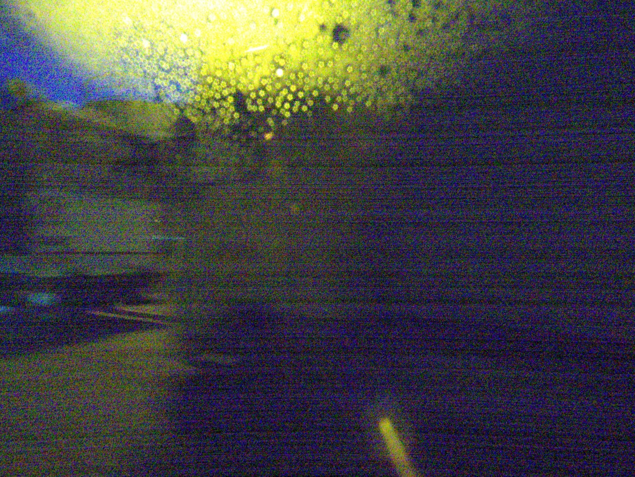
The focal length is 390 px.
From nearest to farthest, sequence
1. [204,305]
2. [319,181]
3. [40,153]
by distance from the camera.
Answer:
[319,181], [204,305], [40,153]

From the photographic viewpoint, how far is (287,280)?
3683 mm

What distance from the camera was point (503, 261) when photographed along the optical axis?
257 centimetres

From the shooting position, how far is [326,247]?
346 centimetres

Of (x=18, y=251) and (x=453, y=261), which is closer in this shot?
(x=453, y=261)

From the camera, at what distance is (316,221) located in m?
3.47

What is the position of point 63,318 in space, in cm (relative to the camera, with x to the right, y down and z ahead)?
(-559, 168, 848)

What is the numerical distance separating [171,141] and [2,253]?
15.3 ft

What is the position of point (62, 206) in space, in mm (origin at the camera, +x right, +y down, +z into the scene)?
(-4248, -507, 6450)

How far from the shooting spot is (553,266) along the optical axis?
94.3 inches

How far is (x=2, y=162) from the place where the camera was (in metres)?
6.67

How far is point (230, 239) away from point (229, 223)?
0.16 m

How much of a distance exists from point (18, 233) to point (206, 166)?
402cm

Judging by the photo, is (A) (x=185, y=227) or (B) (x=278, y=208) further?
(A) (x=185, y=227)

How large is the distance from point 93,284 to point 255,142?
5.35m

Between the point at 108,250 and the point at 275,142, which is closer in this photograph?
the point at 275,142

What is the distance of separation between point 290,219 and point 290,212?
7 centimetres

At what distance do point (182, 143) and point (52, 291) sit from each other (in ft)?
13.0

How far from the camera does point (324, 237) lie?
3467 millimetres

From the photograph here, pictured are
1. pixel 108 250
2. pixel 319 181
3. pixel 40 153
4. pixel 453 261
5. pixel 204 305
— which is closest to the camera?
pixel 453 261

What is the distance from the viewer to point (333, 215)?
339cm

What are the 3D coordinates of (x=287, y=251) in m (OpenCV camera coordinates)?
(-0.28, 0.12, 3.68)

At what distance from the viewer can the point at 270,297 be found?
3.74 metres
